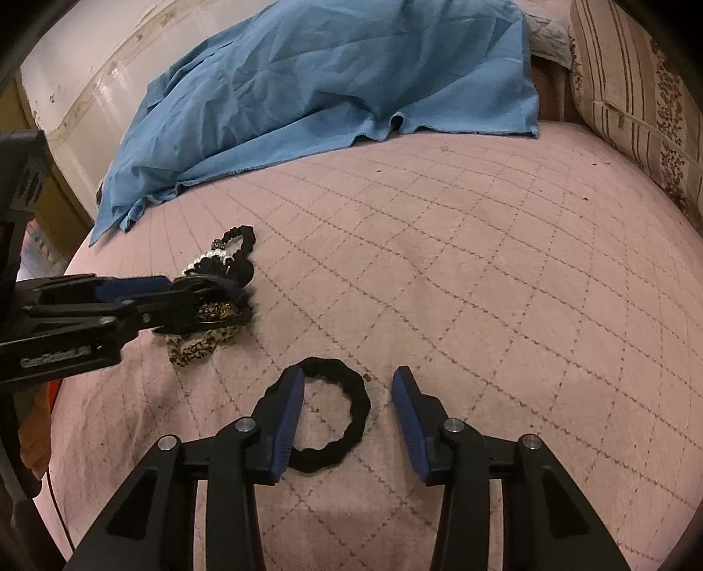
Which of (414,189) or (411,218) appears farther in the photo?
(414,189)

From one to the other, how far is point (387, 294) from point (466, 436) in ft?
0.330

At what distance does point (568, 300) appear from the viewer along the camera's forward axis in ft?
0.394

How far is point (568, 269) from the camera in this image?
132mm

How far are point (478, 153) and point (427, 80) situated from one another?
186mm

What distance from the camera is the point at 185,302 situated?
14.8 cm

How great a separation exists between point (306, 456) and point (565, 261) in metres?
0.193

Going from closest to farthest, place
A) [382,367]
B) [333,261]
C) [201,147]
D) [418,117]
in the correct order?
[382,367], [333,261], [418,117], [201,147]

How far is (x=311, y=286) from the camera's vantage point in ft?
0.585

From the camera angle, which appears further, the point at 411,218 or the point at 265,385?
the point at 411,218

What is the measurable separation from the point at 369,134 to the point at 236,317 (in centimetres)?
29.9

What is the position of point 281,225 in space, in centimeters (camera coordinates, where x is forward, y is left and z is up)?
(23.5, 6.0, 7.2)

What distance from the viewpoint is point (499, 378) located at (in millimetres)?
110

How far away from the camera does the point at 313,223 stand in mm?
224

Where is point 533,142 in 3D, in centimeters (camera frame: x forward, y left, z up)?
(24.5, -24.6, 21.4)

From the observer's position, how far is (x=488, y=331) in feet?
0.414

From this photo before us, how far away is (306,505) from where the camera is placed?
0.095 meters

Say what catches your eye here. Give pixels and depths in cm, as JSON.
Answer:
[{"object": "plain black scrunchie", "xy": [347, 413], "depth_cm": 12.0}]
